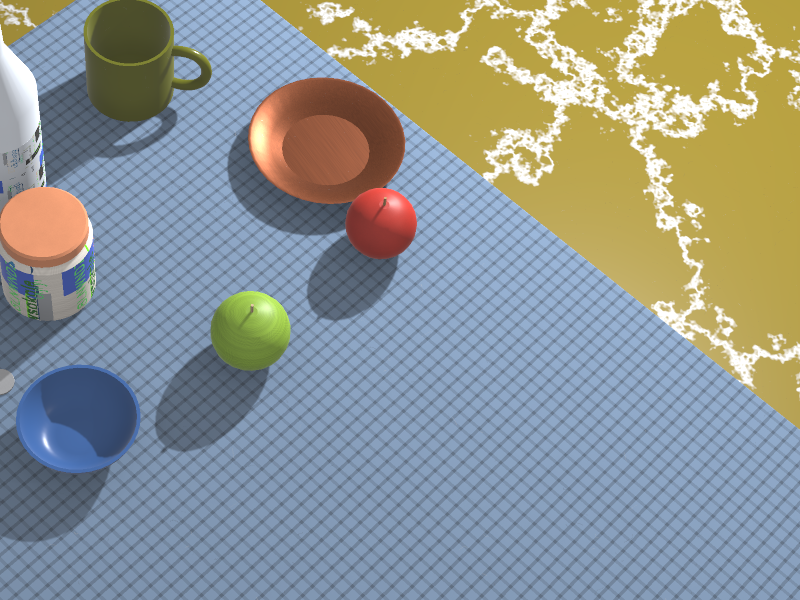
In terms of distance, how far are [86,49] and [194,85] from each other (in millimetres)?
107

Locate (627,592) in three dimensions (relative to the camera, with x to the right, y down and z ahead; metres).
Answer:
(0.187, 0.240, 1.522)

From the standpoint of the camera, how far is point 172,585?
4.867 feet

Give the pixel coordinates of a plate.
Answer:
(326,140)

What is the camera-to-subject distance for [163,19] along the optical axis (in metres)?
1.698

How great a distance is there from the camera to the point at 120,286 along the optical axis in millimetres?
1627

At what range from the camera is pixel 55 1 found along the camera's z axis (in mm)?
2732

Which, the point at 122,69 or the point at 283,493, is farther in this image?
the point at 122,69

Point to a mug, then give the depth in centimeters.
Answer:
(134, 43), 174.9 centimeters

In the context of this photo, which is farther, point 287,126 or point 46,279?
point 287,126

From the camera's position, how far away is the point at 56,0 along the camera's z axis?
107.62 inches

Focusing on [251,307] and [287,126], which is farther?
[287,126]

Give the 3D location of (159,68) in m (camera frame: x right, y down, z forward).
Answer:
(-0.218, -0.210, 1.678)

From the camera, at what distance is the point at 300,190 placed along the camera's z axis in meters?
1.684

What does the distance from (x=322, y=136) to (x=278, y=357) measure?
0.852ft

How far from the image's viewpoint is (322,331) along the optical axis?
1624 mm

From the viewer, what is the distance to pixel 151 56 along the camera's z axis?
175.8 centimetres

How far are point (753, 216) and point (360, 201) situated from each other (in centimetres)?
115.2

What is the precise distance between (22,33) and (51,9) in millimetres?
61
